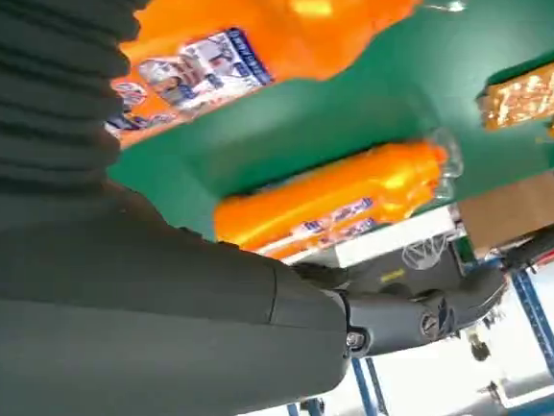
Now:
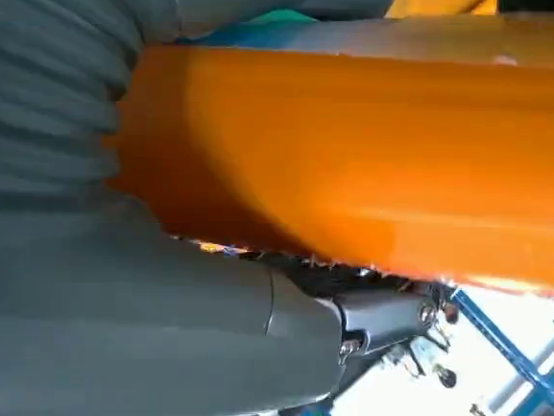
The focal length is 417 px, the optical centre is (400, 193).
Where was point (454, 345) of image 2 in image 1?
[499, 324]
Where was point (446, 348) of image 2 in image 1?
[490, 324]
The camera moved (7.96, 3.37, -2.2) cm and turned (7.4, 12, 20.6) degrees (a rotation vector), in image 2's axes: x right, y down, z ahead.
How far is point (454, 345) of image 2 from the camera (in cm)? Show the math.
In image 1: (499, 324)
Lens distortion: small
Without the rotation = (499, 324) rotated by (-7.4, -12, -20.6) degrees = (463, 350)
Disparity in x = 463 - 454 = 9 px, too small to triangulate
Depth by eye ~ 413.1 cm
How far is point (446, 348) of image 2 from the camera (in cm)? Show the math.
In image 1: (490, 324)
Lens distortion: small
Without the rotation = (490, 324) rotated by (-7.4, -12, -20.6) degrees = (455, 353)
Disparity in x = 455 - 446 = 9 px, too small to triangulate
Depth by eye ~ 404.6 cm
